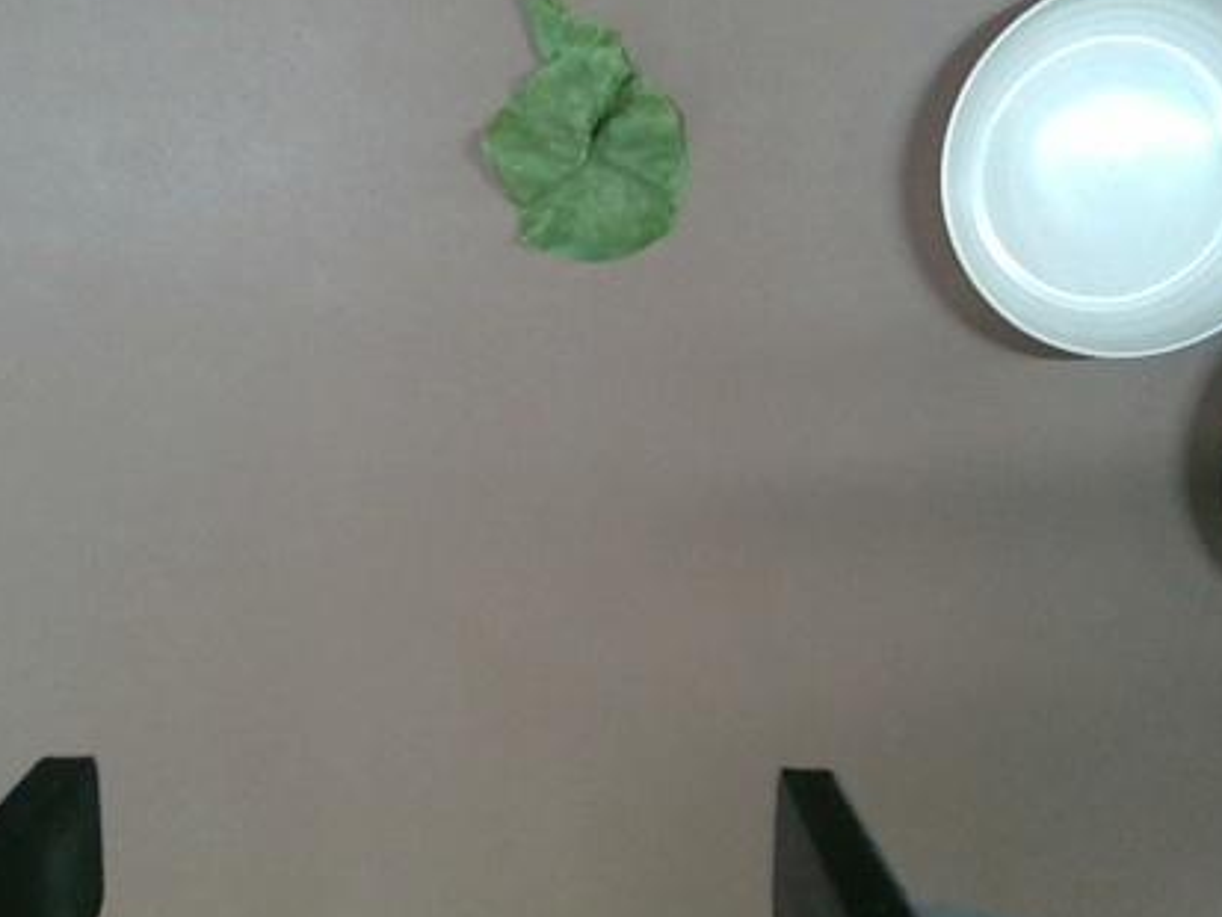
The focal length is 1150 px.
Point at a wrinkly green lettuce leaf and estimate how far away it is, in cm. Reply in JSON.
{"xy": [584, 143], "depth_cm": 60.2}
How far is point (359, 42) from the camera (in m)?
0.613
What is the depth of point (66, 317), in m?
0.639
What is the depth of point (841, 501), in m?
0.644
